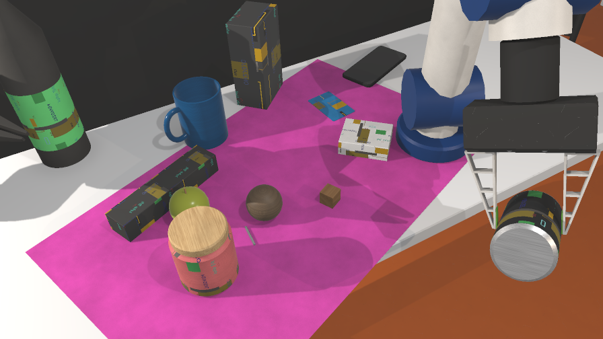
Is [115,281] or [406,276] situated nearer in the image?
[115,281]

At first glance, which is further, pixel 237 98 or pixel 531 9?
pixel 237 98

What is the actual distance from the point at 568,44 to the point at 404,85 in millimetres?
526

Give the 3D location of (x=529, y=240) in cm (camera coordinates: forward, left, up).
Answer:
(51.4, -23.5, -7.3)

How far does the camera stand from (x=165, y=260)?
734 mm

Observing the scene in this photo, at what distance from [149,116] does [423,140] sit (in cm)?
53.1

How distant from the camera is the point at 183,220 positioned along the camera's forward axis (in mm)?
654

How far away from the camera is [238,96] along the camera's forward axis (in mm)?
993

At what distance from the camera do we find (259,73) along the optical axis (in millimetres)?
939

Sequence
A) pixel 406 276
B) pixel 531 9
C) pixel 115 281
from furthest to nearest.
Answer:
pixel 406 276, pixel 115 281, pixel 531 9

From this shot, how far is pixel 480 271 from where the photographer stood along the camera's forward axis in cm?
177.3

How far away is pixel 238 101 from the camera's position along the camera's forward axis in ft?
3.289

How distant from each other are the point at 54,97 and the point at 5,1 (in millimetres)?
157

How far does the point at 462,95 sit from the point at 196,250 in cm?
47.9

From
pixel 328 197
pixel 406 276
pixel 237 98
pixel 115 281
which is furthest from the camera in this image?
pixel 406 276

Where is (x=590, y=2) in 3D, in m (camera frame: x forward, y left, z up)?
(0.483, -0.279, 0.162)

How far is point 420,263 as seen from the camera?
1806 mm

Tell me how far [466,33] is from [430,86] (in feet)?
0.362

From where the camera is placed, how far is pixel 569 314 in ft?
5.383

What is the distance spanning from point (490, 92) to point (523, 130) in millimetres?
530

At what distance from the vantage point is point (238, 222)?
783mm

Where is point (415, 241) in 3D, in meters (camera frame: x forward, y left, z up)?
(0.769, -0.175, -0.110)
